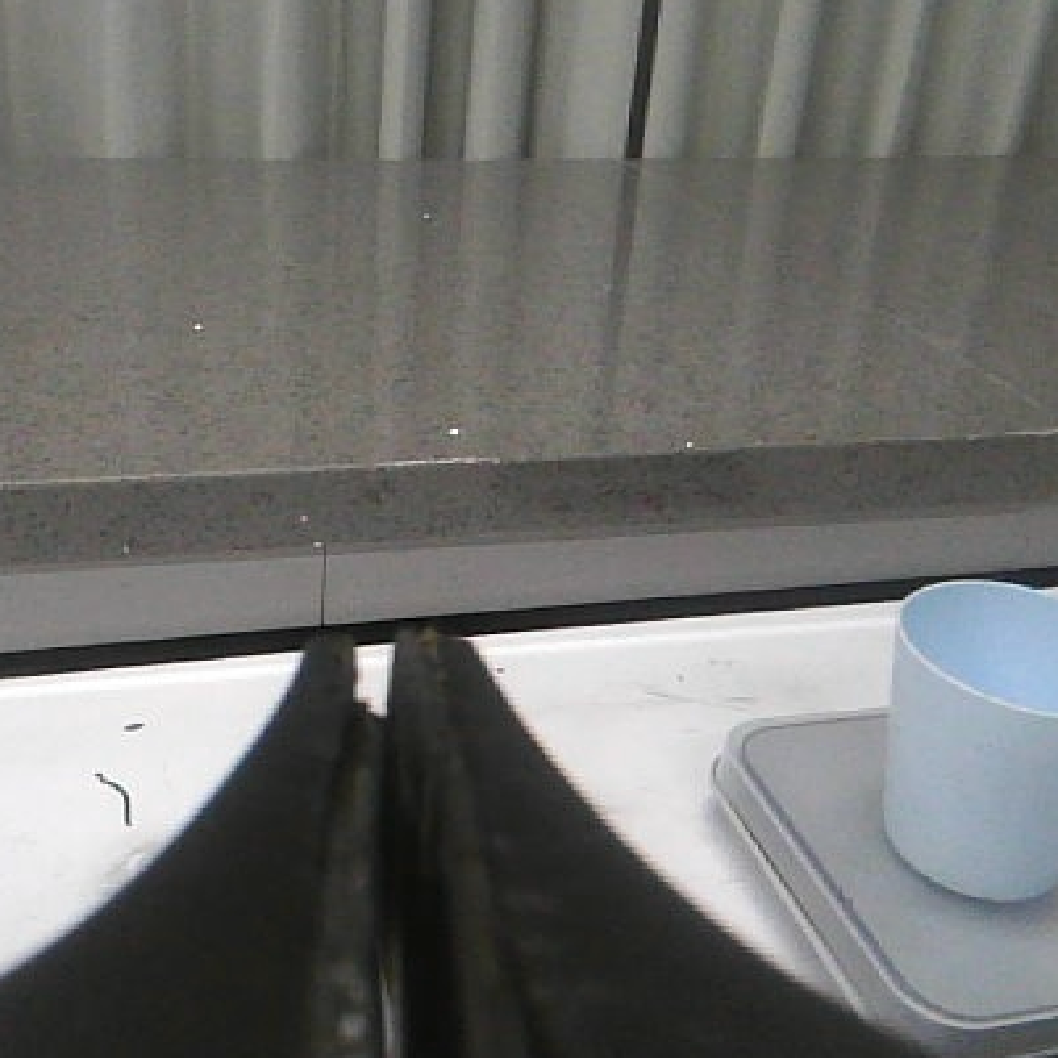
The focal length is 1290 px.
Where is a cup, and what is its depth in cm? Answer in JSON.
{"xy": [988, 706], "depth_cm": 38.3}
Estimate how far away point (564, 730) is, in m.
0.558
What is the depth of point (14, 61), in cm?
111.0
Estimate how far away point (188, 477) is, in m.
0.556
